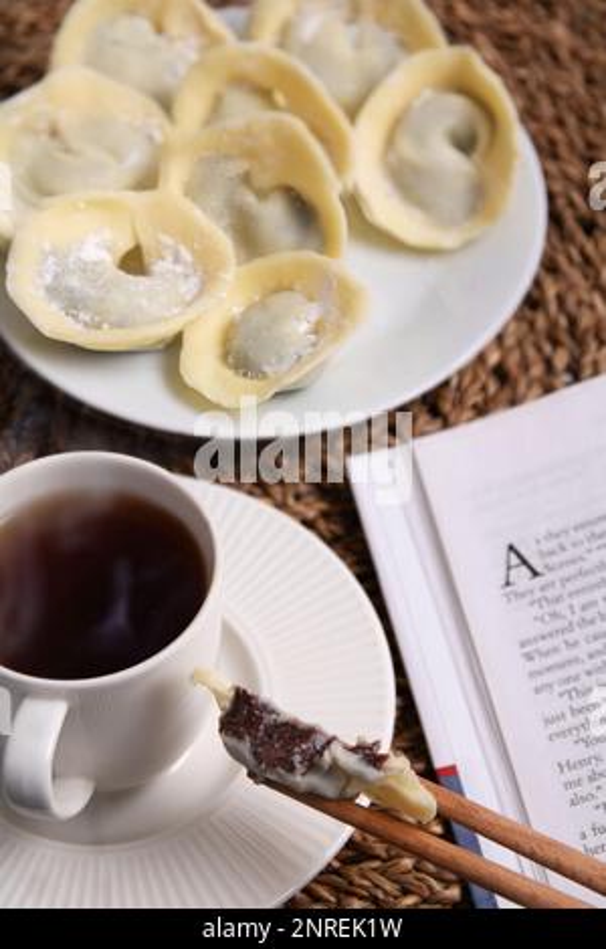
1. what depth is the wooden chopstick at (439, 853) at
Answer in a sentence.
In camera coordinates, the wooden chopstick at (439, 853) has a depth of 49.9 centimeters.
